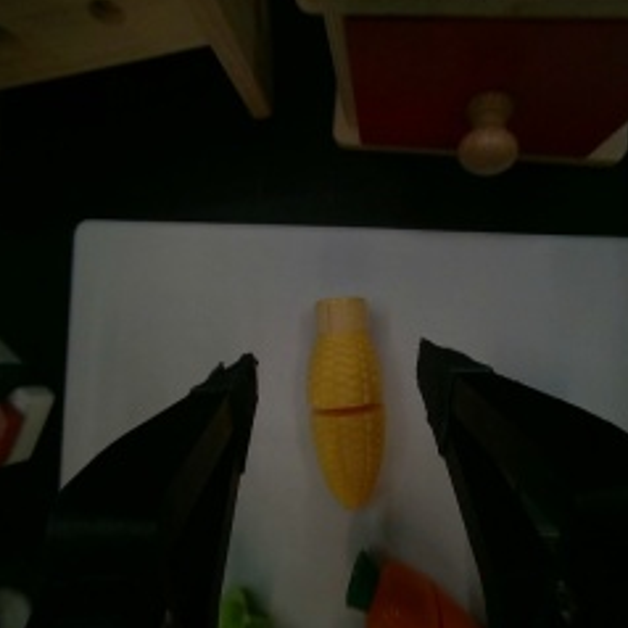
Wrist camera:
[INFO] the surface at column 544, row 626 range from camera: 0.080 meters
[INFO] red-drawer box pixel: column 418, row 75
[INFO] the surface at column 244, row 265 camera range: 0.249 meters
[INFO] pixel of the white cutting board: column 167, row 299
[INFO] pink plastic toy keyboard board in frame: Nope
